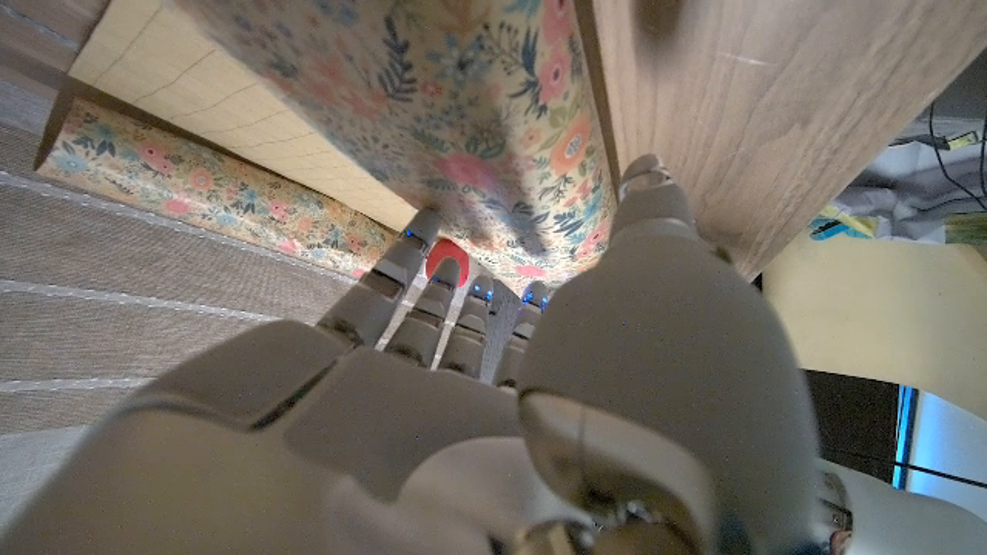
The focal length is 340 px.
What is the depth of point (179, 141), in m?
0.39
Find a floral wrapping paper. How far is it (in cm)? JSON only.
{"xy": [121, 159], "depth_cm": 36.6}
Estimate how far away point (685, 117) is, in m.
0.16
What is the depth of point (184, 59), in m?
0.23
